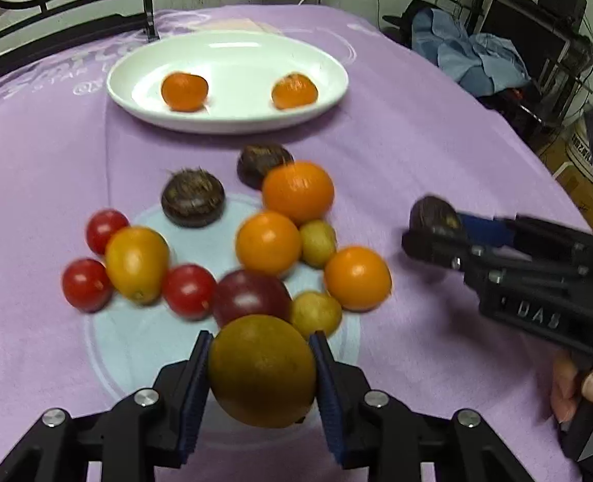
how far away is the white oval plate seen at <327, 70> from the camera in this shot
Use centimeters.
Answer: 33.5 cm.
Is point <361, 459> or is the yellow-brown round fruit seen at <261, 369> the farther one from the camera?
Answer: The more distant is the yellow-brown round fruit seen at <261, 369>.
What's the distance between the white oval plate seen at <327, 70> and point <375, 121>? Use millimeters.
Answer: I get 93 mm.
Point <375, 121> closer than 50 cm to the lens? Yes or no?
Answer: Yes
